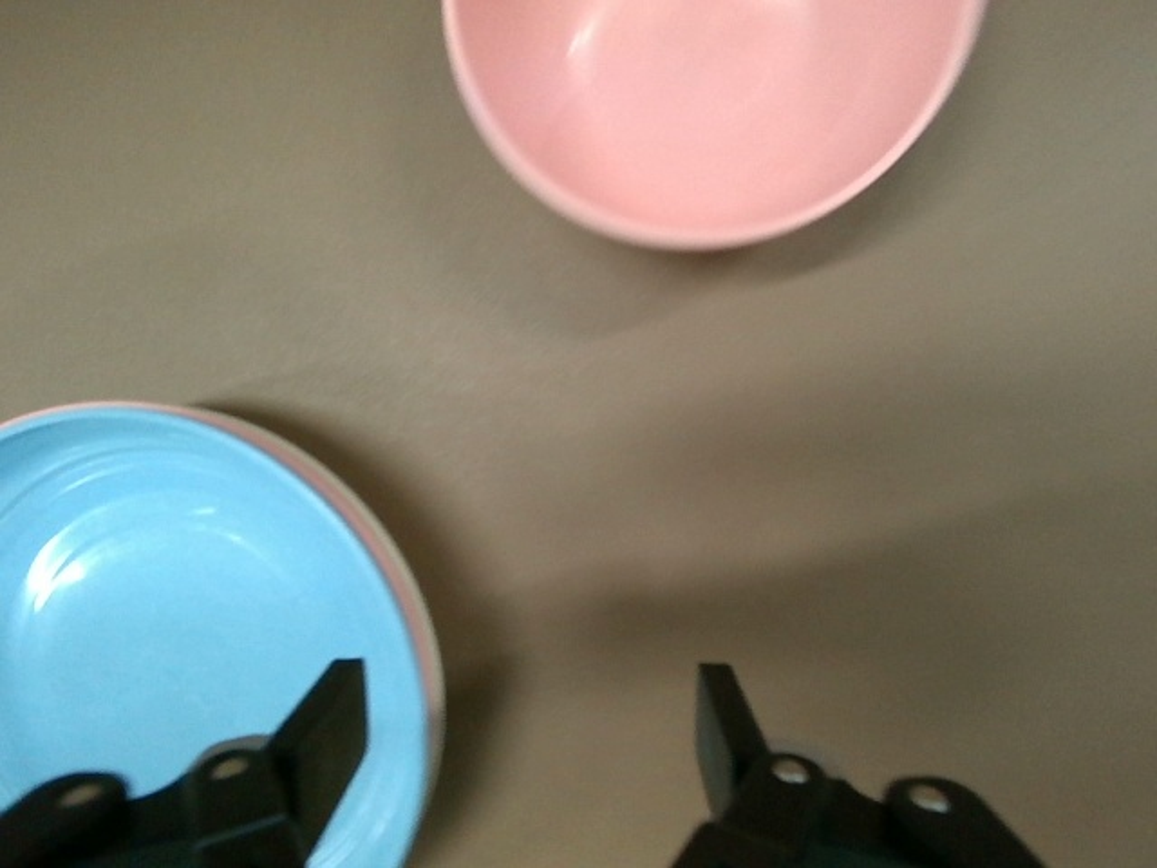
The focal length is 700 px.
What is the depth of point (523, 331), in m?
0.25
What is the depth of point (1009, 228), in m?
0.23
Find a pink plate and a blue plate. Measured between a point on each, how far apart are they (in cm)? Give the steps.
Pink plate: at (684, 125), depth ~ 22.6 cm
Blue plate: at (183, 586), depth ~ 25.7 cm
Offset in the image plane ~ 23.9 cm
Depth offset = 25.7 - 22.6 = 3.1 cm
Straight-line distance = sqrt(offset in the image plane**2 + depth offset**2) = sqrt(23.9**2 + 3.1**2) = 24.1 cm
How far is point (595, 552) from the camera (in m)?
0.25
